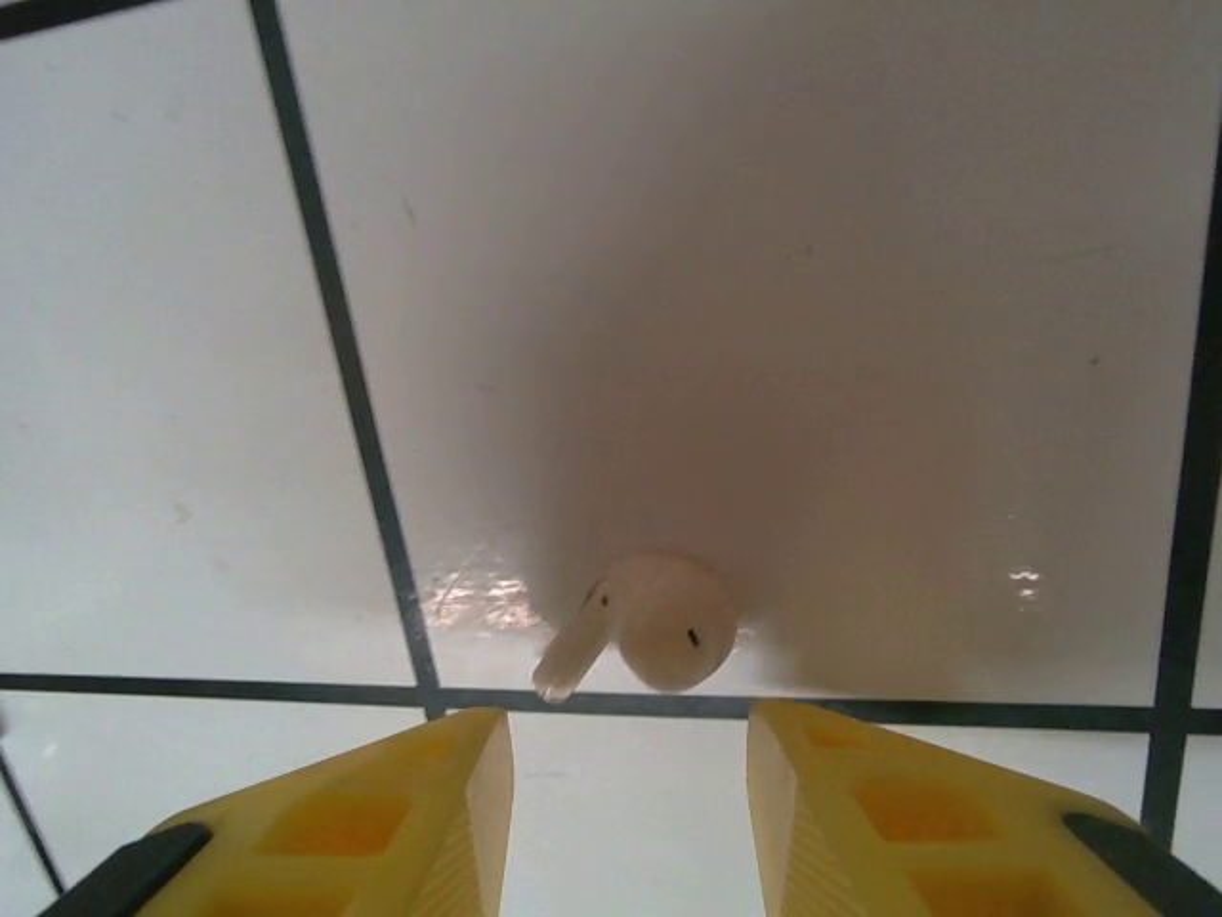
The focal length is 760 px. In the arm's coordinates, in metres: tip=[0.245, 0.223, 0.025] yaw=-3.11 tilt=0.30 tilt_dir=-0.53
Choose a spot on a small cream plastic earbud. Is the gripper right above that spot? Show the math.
Small cream plastic earbud: at (659, 602)
Spot straight below the gripper: (652, 678)
Error right in the image ≈ 0.003 m
Error up in the image ≈ 0.016 m
Image right, in the arm's axes = (cos(yaw), sin(yaw)) = (cos(-3.11), sin(-3.11)) = (-1.000, -0.032)
Image up, in the arm's axes = (-sin(yaw), cos(yaw)) = (0.032, -1.000)
Move = error right * image right + error up * image up = 0.003 * (-1.000, -0.032) + 0.016 * (0.032, -1.000) = (-0.002, -0.016) m
New position = tip + move = (0.245, 0.223) + (-0.002, -0.016) = (0.243, 0.207) m
Length of the move = sqrt((-0.002)^2 + (-0.016)^2) = 0.016 m
Lined up (within 0.02 m)? 0.016 < 0.02, so yes
